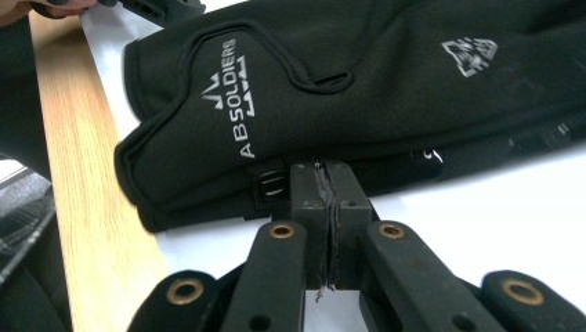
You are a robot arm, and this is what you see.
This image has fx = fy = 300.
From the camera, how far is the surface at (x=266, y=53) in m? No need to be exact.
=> 0.12 metres
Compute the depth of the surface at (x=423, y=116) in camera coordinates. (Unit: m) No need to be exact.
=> 0.10 metres
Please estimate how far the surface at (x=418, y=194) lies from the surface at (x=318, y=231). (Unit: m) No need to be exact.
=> 0.07 metres
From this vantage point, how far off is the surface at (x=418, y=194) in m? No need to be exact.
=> 0.13 metres
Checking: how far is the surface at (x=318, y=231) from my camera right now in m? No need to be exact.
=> 0.08 metres
